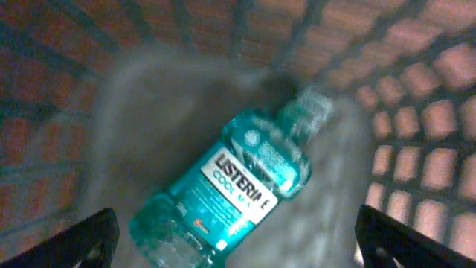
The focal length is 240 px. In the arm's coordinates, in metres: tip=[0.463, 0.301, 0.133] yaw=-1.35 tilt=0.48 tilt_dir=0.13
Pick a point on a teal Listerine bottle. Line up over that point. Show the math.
Teal Listerine bottle: pixel (192, 223)
Going straight down, the gripper lands at: (231, 185)
Gap right in the picture ≈ -0.027 m
Gap up in the picture ≈ -0.027 m
Picture right, in the arm's axes = (cos(yaw), sin(yaw)) = (cos(-1.35), sin(-1.35)) = (0.219, -0.976)
Picture up, in the arm's axes = (-sin(yaw), cos(yaw)) = (0.976, 0.219)
Move = gap right × picture right + gap up × picture up = -0.027 × (0.219, -0.976) + (-0.027) × (0.976, 0.219) = (-0.032, 0.020) m
Target = tip + move = (0.463, 0.301) + (-0.032, 0.020) = (0.431, 0.321) m
Distance to move = √((-0.032)² + 0.020²) = 0.038 m
Lined up before the move (within 0.02 m)? 0.038 ≥ 0.02, so no
